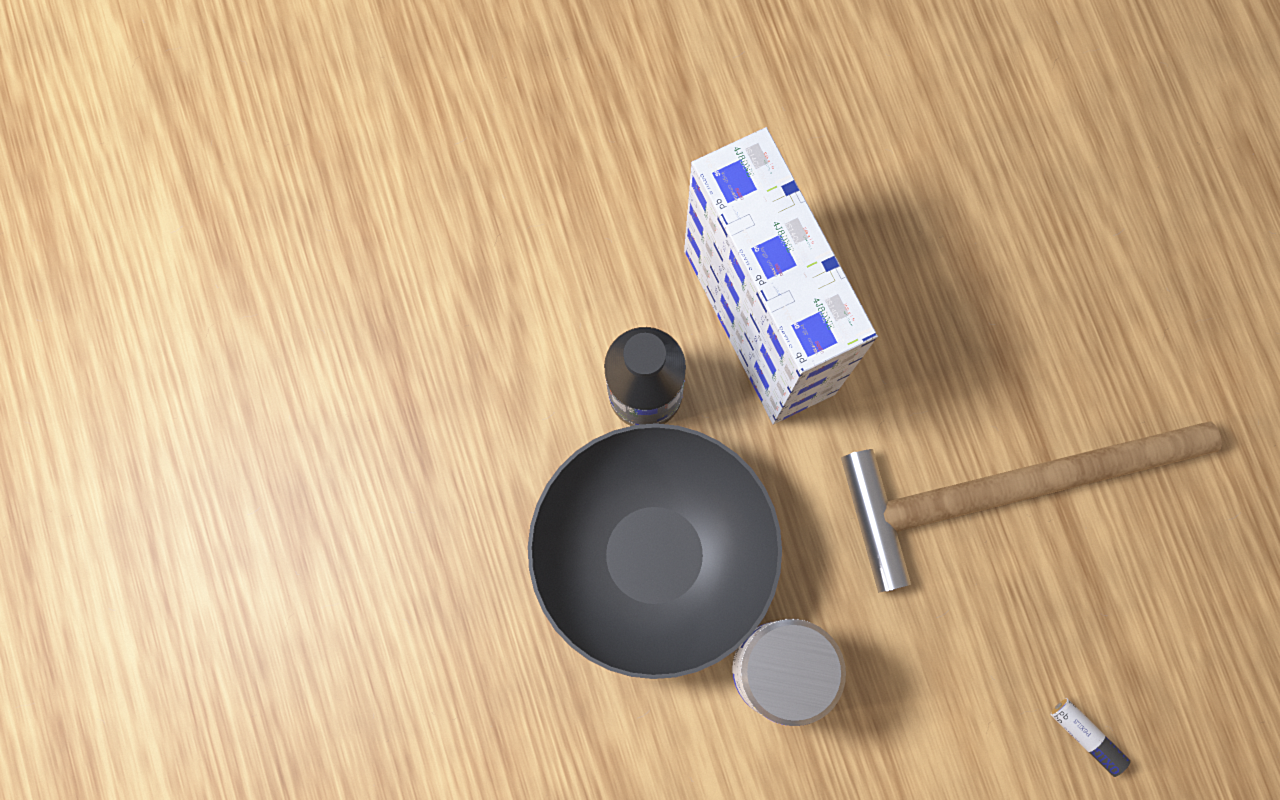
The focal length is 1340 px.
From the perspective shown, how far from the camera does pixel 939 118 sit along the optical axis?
3.717ft

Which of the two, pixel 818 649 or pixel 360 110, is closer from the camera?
pixel 818 649

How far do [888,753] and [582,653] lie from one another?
0.842ft

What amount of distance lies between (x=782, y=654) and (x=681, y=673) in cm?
8.2

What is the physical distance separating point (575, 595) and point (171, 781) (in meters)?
0.345

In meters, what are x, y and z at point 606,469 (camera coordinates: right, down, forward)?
(-0.026, 0.055, 1.052)

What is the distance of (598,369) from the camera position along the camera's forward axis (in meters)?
1.096

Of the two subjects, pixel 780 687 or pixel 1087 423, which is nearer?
pixel 780 687

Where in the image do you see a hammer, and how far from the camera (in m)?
[999, 489], 1.050 m

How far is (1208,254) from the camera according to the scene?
1.110 m

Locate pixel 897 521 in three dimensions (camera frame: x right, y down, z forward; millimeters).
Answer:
(201, 95, 1048)

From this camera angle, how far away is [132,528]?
1076mm

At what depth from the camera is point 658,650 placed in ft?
3.371

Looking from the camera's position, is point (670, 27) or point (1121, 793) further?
point (670, 27)

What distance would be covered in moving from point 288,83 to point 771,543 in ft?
1.854

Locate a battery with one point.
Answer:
(1090,737)

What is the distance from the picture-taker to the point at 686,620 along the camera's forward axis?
41.25 inches

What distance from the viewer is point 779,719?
0.939 meters

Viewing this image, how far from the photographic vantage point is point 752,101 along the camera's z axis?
3.731ft
